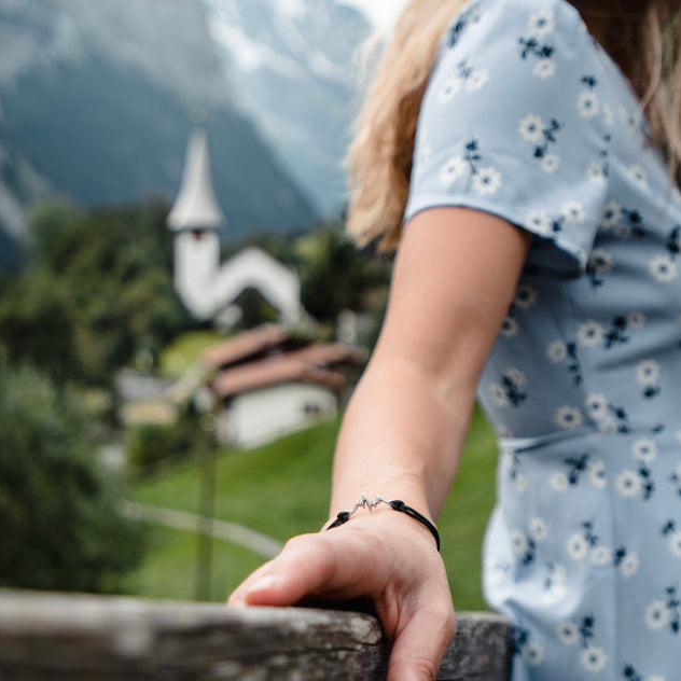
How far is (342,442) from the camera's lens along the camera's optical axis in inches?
17.6

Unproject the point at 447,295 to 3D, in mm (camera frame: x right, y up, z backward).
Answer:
(62, 26, -456)

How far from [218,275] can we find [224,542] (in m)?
26.1

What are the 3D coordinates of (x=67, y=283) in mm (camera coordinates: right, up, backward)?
(-11271, 2338, -33087)

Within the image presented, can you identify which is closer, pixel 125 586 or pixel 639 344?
pixel 639 344

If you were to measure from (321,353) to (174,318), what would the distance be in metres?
11.3

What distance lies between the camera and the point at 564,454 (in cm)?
57

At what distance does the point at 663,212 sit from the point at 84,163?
55095 mm

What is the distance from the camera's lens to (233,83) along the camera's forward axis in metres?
77.6

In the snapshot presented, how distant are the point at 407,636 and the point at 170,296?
124 feet

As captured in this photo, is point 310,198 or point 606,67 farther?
point 310,198

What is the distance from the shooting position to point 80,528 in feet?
39.0

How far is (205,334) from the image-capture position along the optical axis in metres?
39.0

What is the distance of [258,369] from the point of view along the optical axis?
88.4ft

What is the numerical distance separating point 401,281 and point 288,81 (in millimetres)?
69175

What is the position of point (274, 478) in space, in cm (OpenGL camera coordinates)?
(-159, -334, -1924)

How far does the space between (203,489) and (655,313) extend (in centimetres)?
1989

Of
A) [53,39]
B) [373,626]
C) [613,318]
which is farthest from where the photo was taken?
[53,39]

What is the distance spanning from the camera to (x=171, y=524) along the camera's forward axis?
18.4 m

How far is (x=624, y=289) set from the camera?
557 millimetres

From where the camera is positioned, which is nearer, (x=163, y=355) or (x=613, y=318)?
(x=613, y=318)

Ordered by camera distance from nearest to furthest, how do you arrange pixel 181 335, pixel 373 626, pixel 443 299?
pixel 373 626 < pixel 443 299 < pixel 181 335

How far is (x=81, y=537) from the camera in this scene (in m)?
11.9
